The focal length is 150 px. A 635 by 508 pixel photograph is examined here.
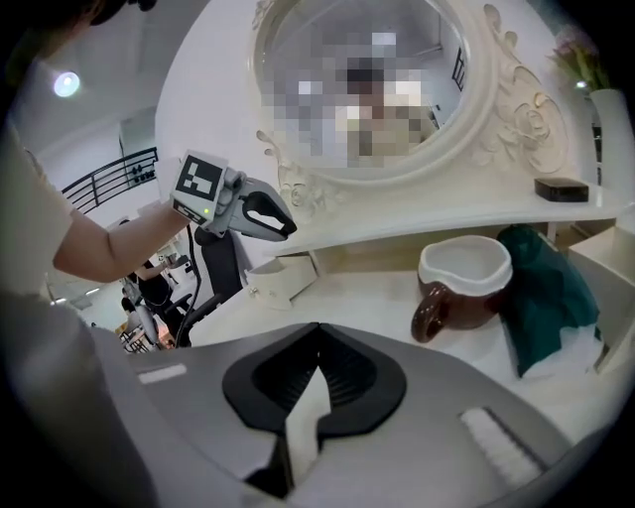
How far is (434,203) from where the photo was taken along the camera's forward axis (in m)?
0.211

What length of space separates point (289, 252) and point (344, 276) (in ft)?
0.417

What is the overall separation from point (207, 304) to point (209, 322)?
0.398m

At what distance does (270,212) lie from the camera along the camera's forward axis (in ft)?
0.871

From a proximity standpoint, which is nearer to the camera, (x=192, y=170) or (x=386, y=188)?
(x=192, y=170)

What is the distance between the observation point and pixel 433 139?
6.69 inches

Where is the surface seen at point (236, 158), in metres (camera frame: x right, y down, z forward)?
(-0.318, -0.346, 0.466)

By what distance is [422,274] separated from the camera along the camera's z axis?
0.442 ft

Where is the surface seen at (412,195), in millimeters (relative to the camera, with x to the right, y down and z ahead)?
(166, -99, 240)

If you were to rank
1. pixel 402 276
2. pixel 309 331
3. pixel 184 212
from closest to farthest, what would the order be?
1. pixel 309 331
2. pixel 184 212
3. pixel 402 276

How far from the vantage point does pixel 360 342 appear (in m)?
0.076

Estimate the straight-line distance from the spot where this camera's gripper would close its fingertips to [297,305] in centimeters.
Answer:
18.0

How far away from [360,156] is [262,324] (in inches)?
15.25

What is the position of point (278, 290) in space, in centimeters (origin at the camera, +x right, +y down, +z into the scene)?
(-7.7, 7.2, 25.9)

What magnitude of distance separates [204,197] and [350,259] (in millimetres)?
314

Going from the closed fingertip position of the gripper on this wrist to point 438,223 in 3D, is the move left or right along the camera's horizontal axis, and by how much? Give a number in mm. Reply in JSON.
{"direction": "right", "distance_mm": 146}

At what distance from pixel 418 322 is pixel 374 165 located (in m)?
0.260

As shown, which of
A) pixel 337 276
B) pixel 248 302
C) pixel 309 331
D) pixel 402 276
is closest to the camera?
pixel 309 331

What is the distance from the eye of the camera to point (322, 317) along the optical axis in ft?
0.720

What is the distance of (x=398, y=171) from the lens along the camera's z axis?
226 millimetres

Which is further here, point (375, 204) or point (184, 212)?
point (375, 204)

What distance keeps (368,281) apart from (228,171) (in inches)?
11.28

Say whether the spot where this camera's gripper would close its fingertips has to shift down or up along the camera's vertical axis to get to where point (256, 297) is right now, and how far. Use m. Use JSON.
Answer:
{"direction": "down", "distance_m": 0.047}

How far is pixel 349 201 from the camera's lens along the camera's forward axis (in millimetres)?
321

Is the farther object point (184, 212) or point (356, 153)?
point (356, 153)

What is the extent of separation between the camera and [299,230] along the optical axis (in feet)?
1.454

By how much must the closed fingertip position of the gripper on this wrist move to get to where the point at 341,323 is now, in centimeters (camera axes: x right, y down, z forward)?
(3.5, 4.8, 8.6)
